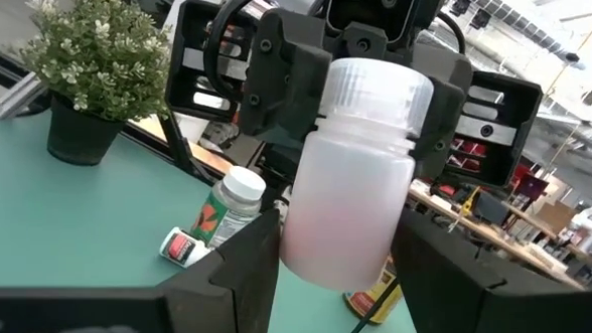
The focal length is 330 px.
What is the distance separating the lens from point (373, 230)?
87 millimetres

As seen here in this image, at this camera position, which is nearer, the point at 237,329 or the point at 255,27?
the point at 237,329

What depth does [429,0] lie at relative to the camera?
165 millimetres

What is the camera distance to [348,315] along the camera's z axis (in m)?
0.445

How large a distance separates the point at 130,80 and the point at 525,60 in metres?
4.482

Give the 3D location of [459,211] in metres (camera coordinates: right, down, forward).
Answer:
(1.197, 0.331, 2.343)

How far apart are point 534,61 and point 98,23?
4.553 m

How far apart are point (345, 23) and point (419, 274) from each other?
0.140 m

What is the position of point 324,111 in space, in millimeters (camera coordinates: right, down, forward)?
(8, -15, 90)

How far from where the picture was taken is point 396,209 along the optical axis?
3.51 inches

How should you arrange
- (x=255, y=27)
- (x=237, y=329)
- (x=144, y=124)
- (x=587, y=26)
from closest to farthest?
(x=237, y=329) → (x=255, y=27) → (x=144, y=124) → (x=587, y=26)

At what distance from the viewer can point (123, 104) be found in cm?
36.8

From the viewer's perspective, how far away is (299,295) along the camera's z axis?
430 millimetres

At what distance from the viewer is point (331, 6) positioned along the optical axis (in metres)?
0.173

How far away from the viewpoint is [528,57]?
364.3 centimetres

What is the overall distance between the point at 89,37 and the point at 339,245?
0.395m

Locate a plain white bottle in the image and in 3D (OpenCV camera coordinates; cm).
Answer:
(355,173), at (1.5, 0.2, 8.3)

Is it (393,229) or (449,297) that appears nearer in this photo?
(449,297)
